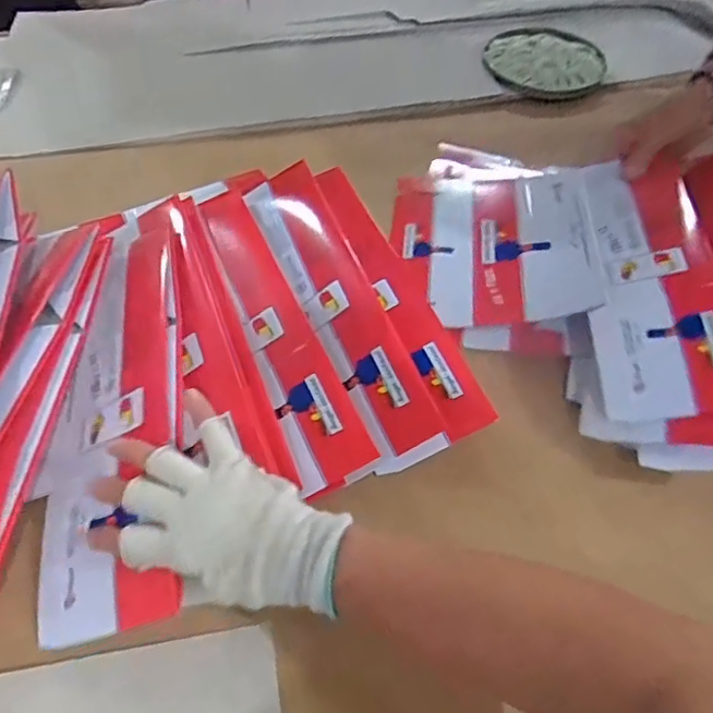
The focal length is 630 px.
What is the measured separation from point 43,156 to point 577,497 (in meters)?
0.662

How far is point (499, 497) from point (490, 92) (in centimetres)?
60.8

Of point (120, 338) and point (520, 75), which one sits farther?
point (520, 75)

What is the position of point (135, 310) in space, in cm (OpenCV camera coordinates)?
(-18.8, -3.9, 53.9)

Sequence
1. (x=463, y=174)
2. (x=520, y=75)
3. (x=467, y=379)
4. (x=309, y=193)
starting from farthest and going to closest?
(x=520, y=75)
(x=463, y=174)
(x=309, y=193)
(x=467, y=379)

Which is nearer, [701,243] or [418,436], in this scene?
[418,436]

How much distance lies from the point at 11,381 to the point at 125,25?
2.222 ft

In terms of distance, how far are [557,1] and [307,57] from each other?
0.444 metres

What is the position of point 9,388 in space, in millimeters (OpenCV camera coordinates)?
(-262, 24, 478)

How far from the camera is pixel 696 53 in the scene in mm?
827

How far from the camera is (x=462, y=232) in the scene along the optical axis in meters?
0.675

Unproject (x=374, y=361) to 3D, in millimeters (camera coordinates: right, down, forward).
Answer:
(15, 4, 513)

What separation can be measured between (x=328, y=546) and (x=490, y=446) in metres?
0.182

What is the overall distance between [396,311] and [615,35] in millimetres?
651

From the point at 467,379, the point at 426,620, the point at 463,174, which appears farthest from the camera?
the point at 463,174

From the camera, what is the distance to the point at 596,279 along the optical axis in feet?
1.913

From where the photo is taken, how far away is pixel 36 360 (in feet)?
1.642

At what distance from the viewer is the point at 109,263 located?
583 millimetres

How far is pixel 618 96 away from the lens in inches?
33.03

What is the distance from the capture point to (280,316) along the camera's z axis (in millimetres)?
545

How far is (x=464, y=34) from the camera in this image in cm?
92.0

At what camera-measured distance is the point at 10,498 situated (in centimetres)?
44.2

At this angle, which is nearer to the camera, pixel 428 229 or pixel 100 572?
pixel 100 572
